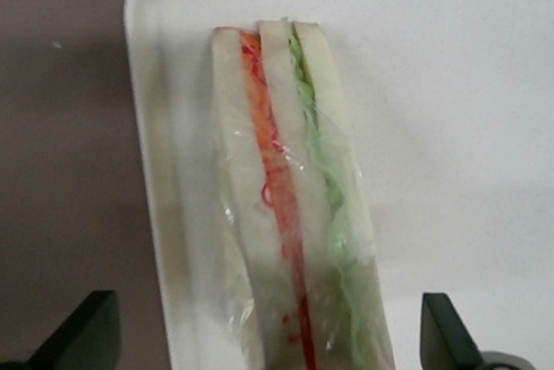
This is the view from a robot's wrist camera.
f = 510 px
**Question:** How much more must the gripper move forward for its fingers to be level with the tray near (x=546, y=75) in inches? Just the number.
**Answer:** 3.4

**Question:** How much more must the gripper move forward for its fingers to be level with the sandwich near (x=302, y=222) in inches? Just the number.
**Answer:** 0.3

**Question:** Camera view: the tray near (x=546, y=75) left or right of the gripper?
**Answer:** right

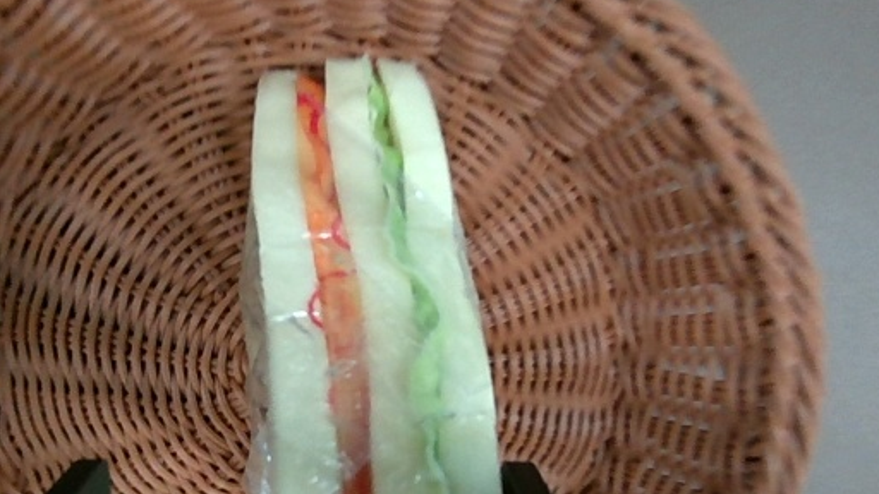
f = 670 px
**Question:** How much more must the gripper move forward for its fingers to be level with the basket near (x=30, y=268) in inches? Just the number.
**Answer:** 2.4

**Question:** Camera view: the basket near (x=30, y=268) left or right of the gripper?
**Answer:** left

